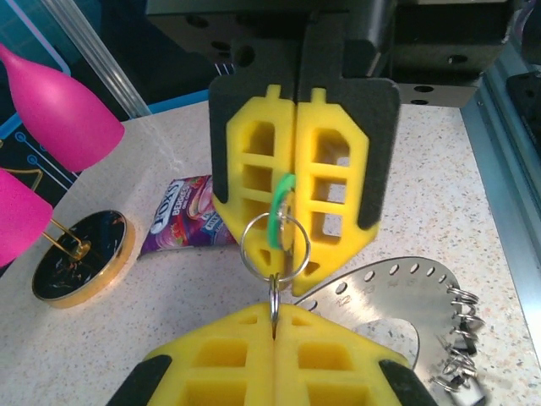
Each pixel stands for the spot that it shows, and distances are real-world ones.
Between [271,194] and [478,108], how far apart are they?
0.422 meters

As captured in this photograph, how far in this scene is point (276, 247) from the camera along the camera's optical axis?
0.327 feet

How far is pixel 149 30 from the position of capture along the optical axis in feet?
2.249

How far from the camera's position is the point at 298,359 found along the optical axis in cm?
6.8

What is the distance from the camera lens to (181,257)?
16.52 inches

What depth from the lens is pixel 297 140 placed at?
0.295 ft

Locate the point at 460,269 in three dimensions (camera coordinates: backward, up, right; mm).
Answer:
(-286, -59, 166)

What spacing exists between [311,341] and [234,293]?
29.6 centimetres

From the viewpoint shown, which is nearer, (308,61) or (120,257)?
(308,61)

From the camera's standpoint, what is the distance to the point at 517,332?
0.241m

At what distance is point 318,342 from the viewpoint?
0.071 meters

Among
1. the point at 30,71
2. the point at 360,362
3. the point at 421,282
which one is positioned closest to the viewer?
the point at 360,362

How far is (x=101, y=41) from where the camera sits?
720mm

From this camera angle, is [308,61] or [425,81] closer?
[308,61]

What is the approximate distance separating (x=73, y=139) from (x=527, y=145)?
1.578 ft

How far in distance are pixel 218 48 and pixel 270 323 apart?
8.8 centimetres

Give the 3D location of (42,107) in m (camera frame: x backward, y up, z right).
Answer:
(-0.321, 0.093, -0.224)

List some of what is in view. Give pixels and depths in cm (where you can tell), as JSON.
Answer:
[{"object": "small split ring", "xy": [275, 245]}, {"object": "thin metal link", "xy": [275, 298], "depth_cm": 8.9}, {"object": "keyring", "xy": [397, 292]}, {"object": "purple snack packet", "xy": [182, 216], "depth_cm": 42.3}, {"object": "green key", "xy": [281, 197], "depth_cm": 9.5}]
